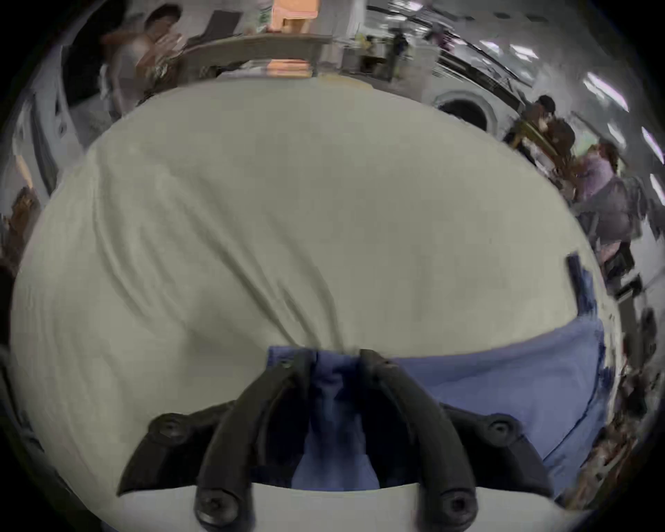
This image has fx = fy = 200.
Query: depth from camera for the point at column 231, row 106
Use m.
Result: Approximately 0.206 meters
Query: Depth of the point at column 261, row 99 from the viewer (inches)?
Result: Approximately 8.9 inches
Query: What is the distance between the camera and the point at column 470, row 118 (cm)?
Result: Approximately 71.2 centimeters
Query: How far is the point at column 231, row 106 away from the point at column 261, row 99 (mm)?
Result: Approximately 50 millimeters
